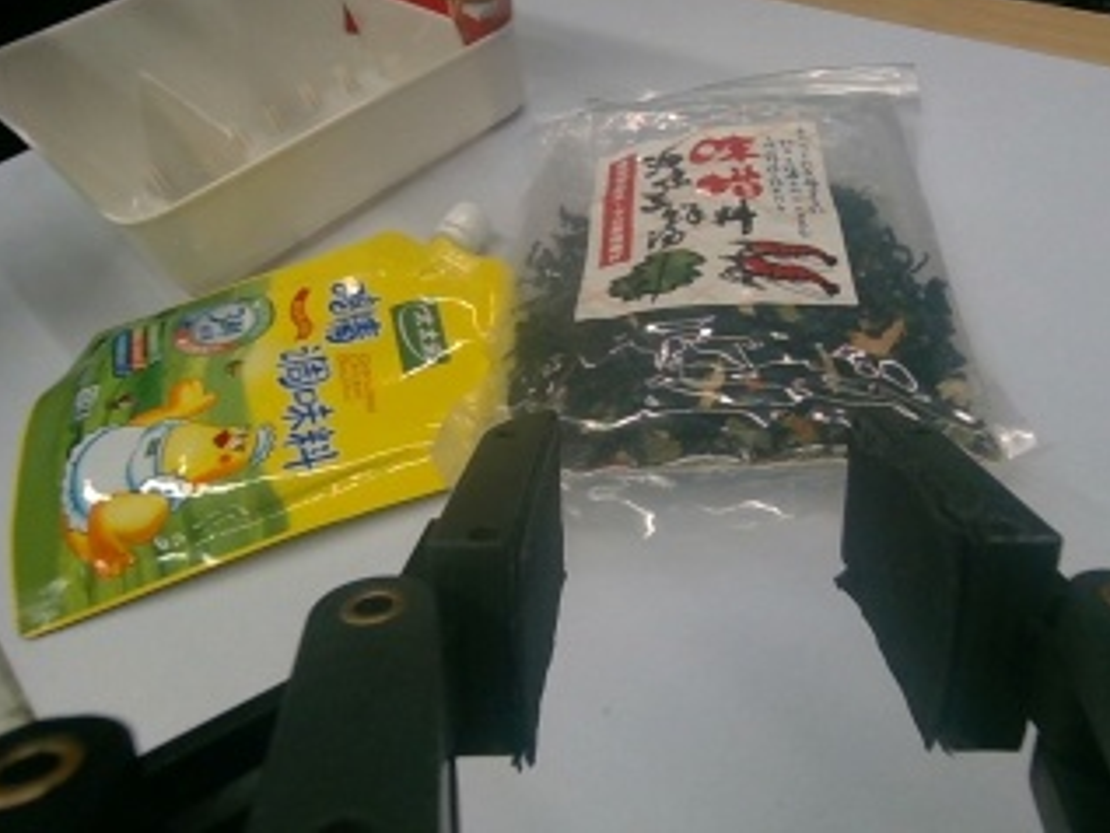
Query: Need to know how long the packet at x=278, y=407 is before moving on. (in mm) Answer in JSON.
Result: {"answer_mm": 192}
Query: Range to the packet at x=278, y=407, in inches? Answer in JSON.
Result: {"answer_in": 11}
